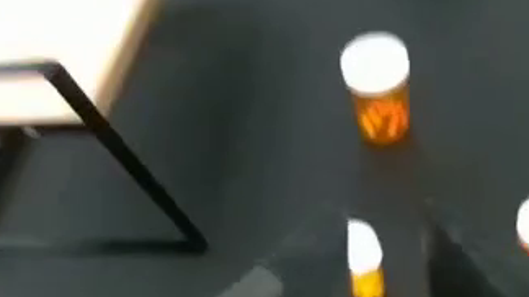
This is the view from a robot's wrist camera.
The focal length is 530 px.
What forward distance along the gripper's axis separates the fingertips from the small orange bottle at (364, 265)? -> Along the tool axis, the small orange bottle at (364, 265) sits beyond the tool tip by 143 mm.
